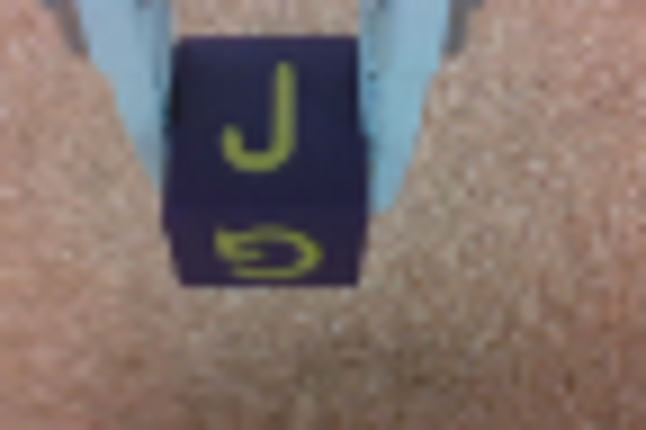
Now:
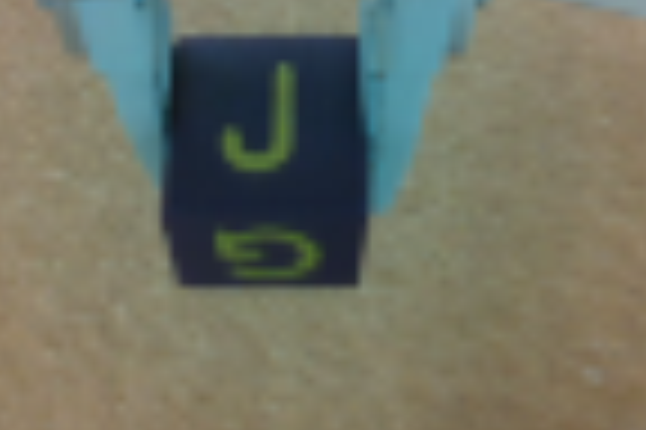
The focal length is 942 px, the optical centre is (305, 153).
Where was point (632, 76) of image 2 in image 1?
out of view
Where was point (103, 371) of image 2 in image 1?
out of view
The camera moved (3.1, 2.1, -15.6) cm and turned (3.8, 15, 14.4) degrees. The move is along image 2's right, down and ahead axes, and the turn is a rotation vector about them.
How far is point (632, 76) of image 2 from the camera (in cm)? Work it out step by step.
In image 1: out of view, so can't triangulate
Depth ~ 49.5 cm
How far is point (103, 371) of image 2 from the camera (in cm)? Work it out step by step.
In image 1: out of view, so can't triangulate
Depth ~ 37.7 cm
